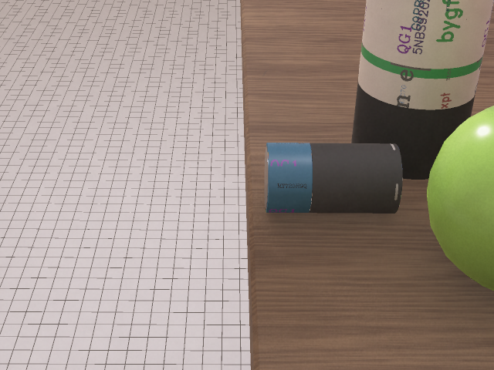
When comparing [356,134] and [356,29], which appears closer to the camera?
[356,134]

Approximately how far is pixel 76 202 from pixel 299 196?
5.620 feet

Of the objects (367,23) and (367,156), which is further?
(367,23)

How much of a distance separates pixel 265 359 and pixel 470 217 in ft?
0.304

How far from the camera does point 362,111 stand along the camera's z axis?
0.393 meters

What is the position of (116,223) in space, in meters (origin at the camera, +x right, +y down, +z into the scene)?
(-0.329, 0.096, 1.916)

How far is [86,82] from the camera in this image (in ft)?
8.592

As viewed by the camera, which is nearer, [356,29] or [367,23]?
[367,23]

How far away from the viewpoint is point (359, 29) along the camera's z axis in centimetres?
57.3

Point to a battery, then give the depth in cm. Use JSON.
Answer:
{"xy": [333, 178], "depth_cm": 34.3}

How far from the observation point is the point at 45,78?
8.674 ft

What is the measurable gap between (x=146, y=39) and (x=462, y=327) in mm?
2782

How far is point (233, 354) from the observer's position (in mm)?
1537

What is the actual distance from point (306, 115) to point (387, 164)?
115 mm

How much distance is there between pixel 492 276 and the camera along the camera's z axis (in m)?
0.290

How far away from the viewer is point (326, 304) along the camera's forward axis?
1.011 ft

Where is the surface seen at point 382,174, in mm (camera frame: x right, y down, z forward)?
(61, -5, 343)

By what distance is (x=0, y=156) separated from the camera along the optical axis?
2185 millimetres
